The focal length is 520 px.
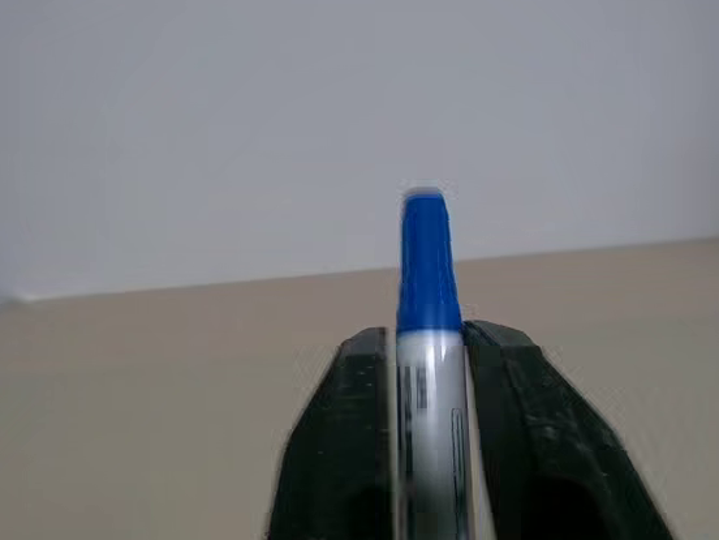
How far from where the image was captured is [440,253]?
0.371ft

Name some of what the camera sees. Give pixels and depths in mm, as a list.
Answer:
- blue cap (427,277): 108 mm

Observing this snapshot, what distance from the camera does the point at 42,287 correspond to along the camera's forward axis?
570 millimetres

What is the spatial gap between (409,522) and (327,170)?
1.557ft

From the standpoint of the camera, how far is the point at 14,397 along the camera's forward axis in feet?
1.330

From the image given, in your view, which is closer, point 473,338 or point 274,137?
point 473,338

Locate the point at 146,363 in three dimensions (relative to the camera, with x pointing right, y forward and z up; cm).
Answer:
(-18.0, 43.6, -7.9)

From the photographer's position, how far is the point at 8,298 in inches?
22.53

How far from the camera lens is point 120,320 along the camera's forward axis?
1.687 ft

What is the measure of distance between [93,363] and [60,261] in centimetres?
17.2

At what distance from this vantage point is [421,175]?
53.8cm

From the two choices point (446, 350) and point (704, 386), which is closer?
point (446, 350)

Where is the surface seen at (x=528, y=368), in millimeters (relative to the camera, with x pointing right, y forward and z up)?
(27, 80, -16)

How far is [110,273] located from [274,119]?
0.249 meters

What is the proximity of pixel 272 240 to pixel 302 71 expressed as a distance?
0.175 m

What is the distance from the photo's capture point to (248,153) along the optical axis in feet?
1.706

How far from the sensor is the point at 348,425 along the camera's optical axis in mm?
71

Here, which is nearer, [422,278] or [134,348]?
[422,278]
